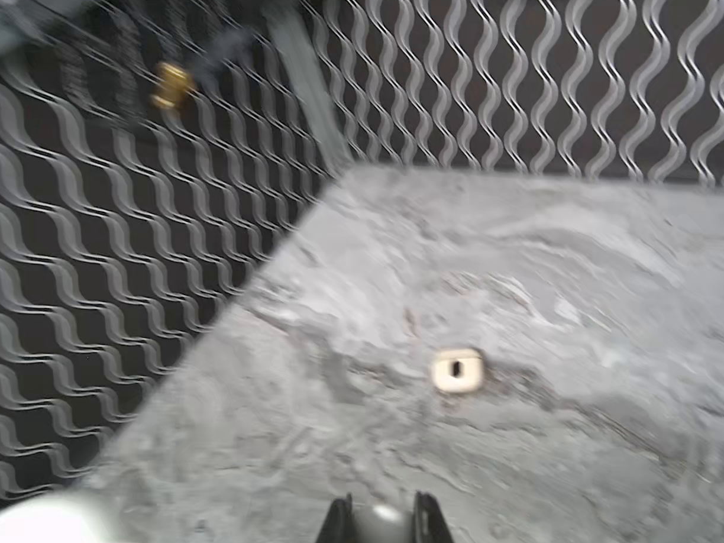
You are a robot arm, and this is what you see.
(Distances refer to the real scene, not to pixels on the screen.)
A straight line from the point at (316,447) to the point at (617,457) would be 0.30 meters long.
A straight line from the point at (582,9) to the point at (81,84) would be 0.60 meters long.
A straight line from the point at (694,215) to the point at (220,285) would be 0.70 meters long.
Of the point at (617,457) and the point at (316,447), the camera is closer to the point at (617,457).
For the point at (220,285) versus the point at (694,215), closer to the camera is the point at (694,215).
